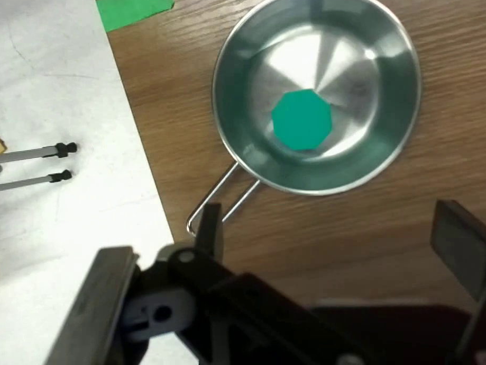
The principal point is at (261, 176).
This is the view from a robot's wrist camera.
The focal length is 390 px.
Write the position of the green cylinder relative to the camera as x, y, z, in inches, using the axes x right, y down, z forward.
(1.3, -1.6, 11.4)
